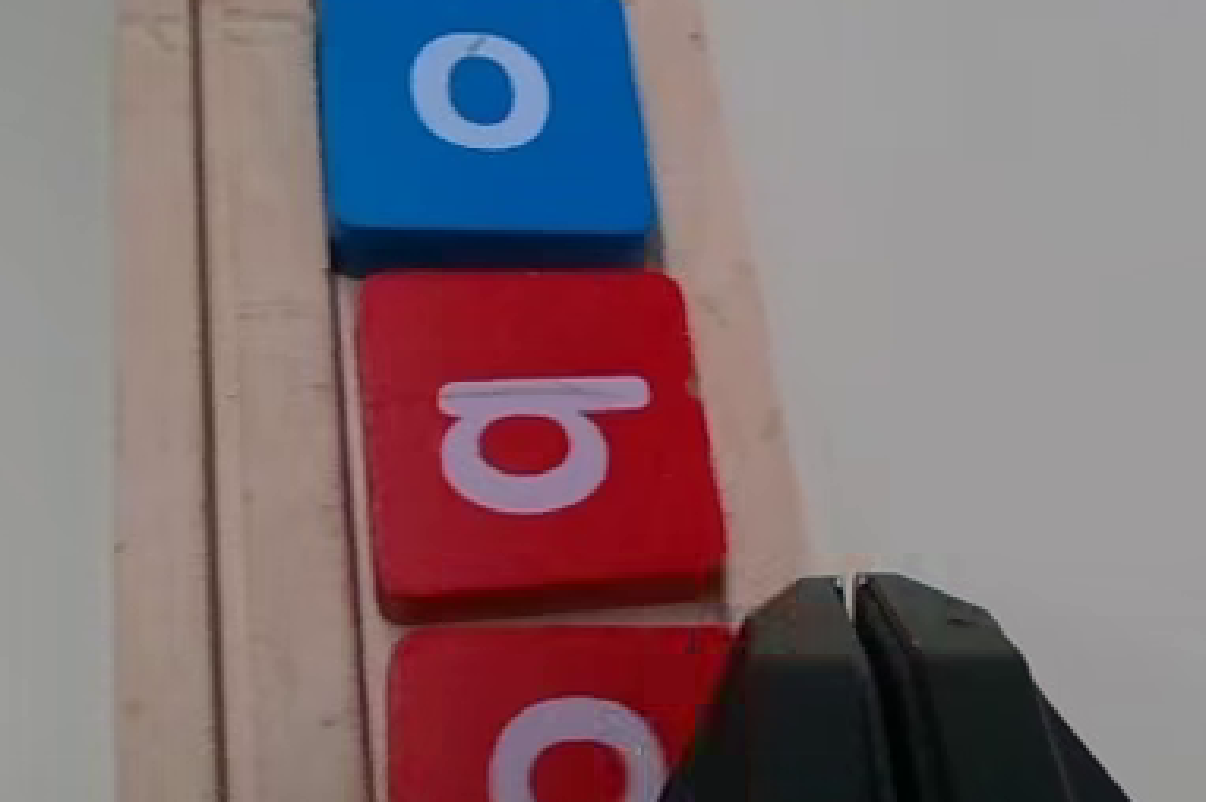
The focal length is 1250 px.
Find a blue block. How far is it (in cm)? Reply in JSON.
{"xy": [481, 105], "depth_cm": 12.9}
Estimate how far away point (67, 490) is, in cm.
11.4
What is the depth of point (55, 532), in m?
0.113
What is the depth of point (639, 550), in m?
0.117
